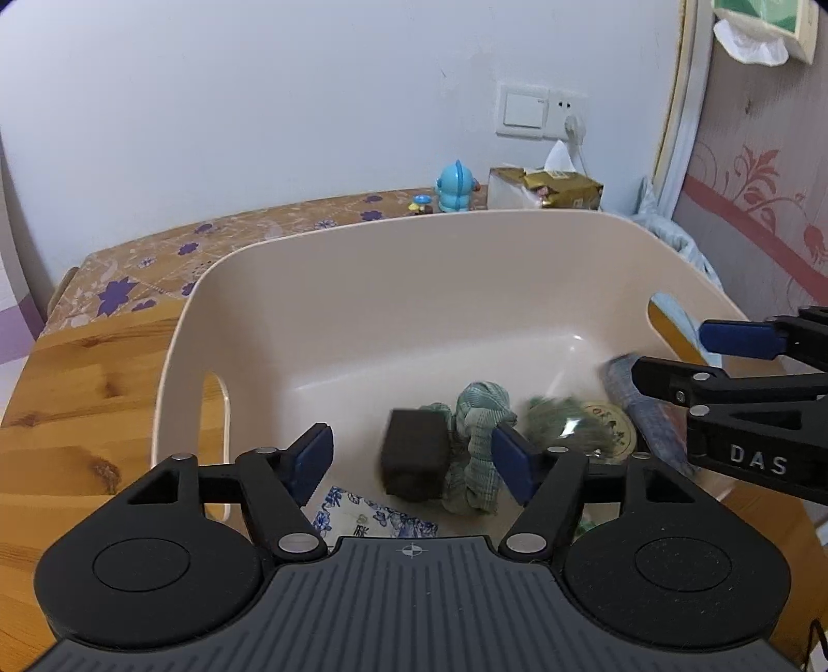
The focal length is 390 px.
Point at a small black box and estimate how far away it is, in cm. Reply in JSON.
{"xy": [415, 453], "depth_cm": 18.4}
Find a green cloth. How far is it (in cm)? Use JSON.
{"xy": [472, 479], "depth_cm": 17.8}
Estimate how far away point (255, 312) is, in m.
0.226
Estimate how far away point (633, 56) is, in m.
0.457
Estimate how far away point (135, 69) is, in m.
0.307
